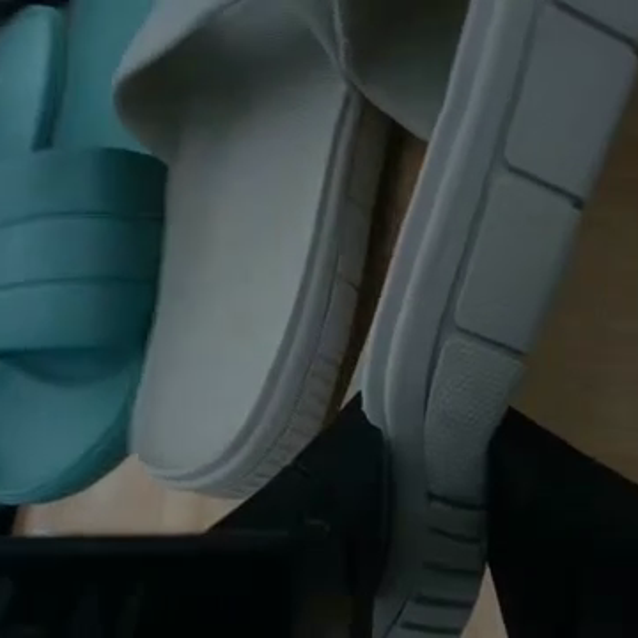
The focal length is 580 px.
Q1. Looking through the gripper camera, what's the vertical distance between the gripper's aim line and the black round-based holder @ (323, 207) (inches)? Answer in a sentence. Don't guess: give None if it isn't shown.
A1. None

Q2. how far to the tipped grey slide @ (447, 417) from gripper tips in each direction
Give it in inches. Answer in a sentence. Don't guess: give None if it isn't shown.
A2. The fingertips need to go 0.0 inches to the right, 0.6 inches up and 0.9 inches back.

